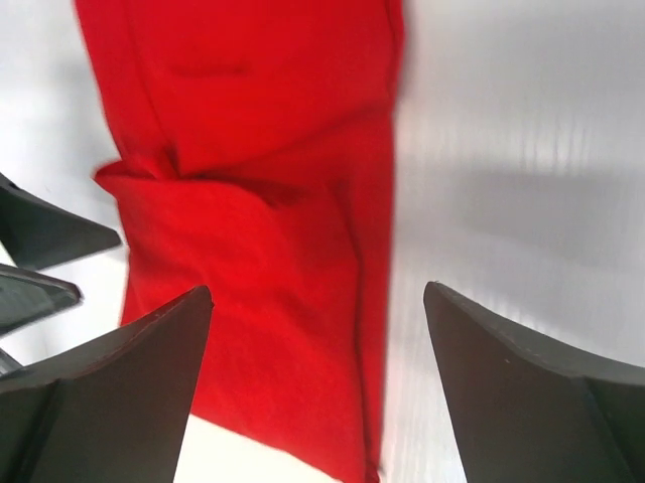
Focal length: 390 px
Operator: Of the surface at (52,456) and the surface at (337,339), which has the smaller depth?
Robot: surface at (52,456)
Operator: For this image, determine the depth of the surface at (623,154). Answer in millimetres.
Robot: 134
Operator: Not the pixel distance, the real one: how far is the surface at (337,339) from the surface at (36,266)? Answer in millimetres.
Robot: 246
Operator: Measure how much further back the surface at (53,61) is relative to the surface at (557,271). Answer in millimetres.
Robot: 207
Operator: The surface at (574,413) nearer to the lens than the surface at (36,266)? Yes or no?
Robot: Yes.
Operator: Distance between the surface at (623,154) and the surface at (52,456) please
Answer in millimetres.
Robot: 177
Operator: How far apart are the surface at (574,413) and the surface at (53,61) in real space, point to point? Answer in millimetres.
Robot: 458
